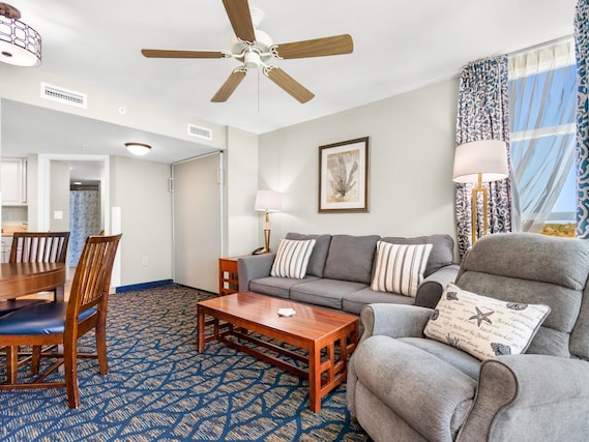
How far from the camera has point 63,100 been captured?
2693mm

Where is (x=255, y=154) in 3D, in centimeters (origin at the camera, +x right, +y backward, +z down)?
(-60, -443, -101)

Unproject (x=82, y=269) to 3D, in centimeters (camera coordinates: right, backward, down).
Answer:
(-121, -166, 28)

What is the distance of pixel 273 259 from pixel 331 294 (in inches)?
44.4

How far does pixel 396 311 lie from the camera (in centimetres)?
160

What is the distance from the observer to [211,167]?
4.33 m

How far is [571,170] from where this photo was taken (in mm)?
2129

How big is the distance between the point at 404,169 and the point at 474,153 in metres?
0.94

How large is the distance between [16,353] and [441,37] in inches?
142

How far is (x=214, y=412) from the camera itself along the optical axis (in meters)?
1.64

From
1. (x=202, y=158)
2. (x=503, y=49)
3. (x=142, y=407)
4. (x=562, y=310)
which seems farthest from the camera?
(x=202, y=158)

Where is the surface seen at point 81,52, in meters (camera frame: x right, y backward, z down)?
(-1.69, -2.30, -1.34)

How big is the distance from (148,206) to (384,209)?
3.79 m

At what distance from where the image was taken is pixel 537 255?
146 cm

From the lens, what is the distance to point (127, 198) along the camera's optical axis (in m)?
4.51

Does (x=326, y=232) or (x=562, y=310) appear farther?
(x=326, y=232)

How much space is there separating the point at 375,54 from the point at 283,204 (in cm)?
224

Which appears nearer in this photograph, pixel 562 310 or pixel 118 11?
pixel 562 310

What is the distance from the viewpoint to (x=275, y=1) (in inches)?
70.0

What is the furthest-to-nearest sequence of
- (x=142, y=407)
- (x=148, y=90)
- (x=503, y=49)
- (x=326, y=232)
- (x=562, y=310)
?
(x=326, y=232), (x=148, y=90), (x=503, y=49), (x=142, y=407), (x=562, y=310)

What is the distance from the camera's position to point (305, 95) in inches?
88.4

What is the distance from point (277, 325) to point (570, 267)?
157cm
